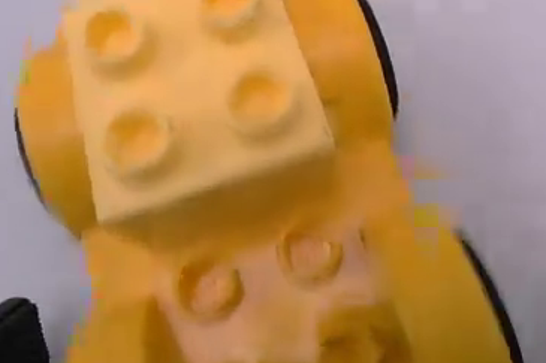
Q: In the camera view, does sliding the yellow taxi at (439, 362) toward the paler block at (199, 85) mean moving it right or left?
A: left
Q: Horizontally speaking, is the yellow taxi at (439, 362) between the paler block at (199, 85) and the left edge of the image?
A: no
Q: Pushing a blind up over this picture from the bottom, which disappears first: the yellow taxi at (439, 362) or the paler block at (199, 85)?
A: the yellow taxi
